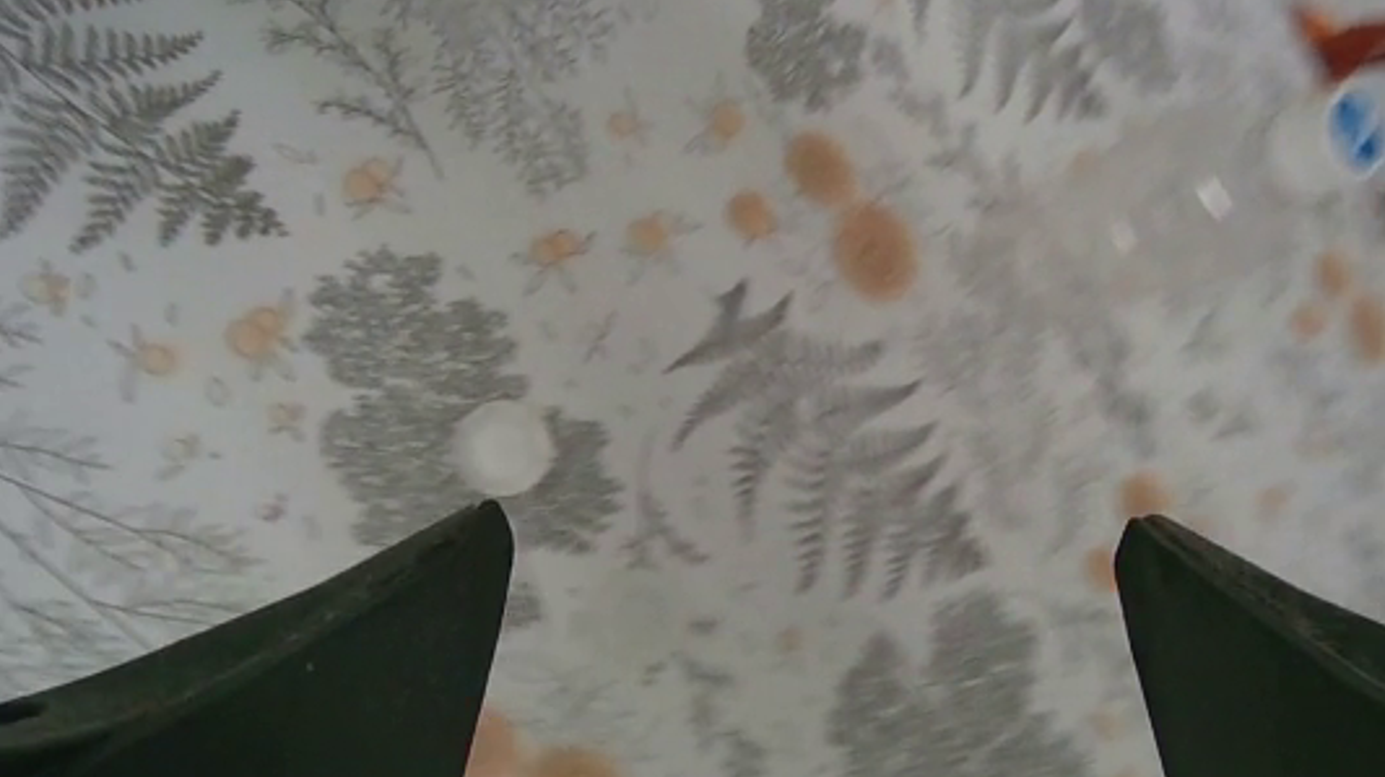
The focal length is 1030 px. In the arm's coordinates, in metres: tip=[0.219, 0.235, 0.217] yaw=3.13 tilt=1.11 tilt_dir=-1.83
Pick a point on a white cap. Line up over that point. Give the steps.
White cap: pixel (500, 448)
Where the gripper would land: (527, 564)
Gap right in the image: about -0.011 m
Gap up in the image: about 0.038 m
Image right, in the arm's axes = (cos(yaw), sin(yaw)) = (cos(3.13), sin(3.13)) = (-1.000, 0.012)
Image up, in the arm's axes = (-sin(yaw), cos(yaw)) = (-0.012, -1.000)
Move = gap right * image right + gap up * image up = -0.011 * (-1.000, 0.012) + 0.038 * (-0.012, -1.000) = (0.011, -0.038) m
Goal = tip + move = (0.219, 0.235) + (0.011, -0.038) = (0.230, 0.197) m
Distance to move = sqrt(0.011^2 + (-0.038)^2) = 0.040 m
Lined up before the move (within 0.02 m)? 0.040 >= 0.02, so no
